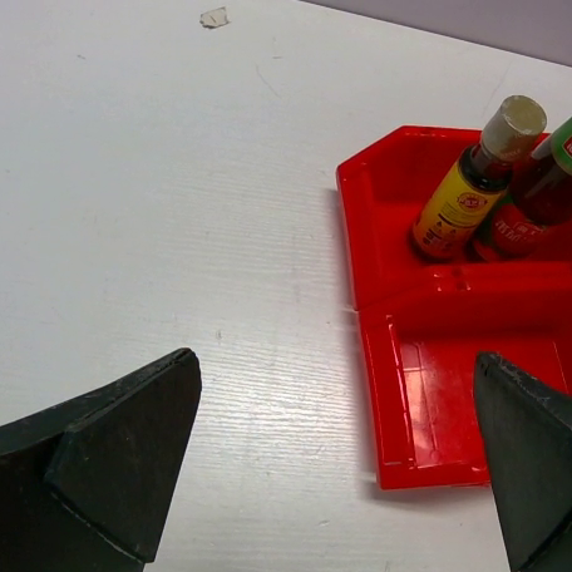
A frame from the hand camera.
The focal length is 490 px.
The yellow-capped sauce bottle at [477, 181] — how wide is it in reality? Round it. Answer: Approx. 3 centimeters
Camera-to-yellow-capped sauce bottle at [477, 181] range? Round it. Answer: Approx. 31 centimeters
